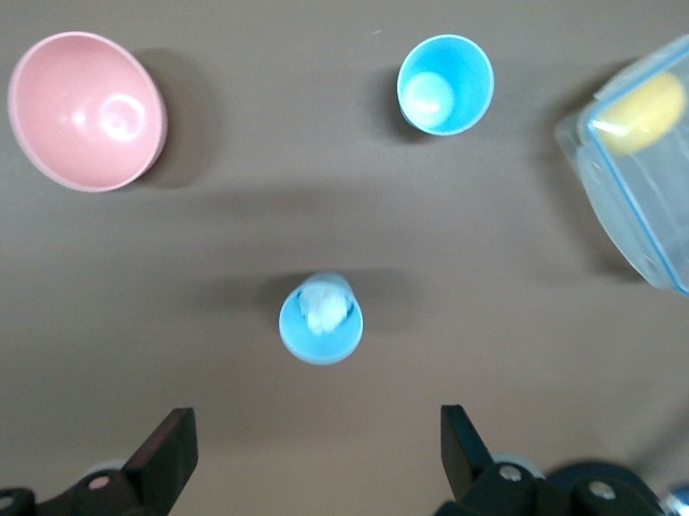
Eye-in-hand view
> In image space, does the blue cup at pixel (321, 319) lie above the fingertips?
Yes.
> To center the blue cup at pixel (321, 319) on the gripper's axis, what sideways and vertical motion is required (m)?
Left: 0.014 m, then down: 0.036 m.
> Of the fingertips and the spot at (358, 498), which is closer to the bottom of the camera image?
The spot at (358, 498).
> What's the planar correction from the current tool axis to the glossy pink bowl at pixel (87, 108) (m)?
Left: 0.239 m, then up: 0.179 m.
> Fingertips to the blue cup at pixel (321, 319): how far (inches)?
10.9 in.
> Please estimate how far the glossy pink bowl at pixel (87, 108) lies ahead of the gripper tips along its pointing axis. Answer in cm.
26.3 cm.
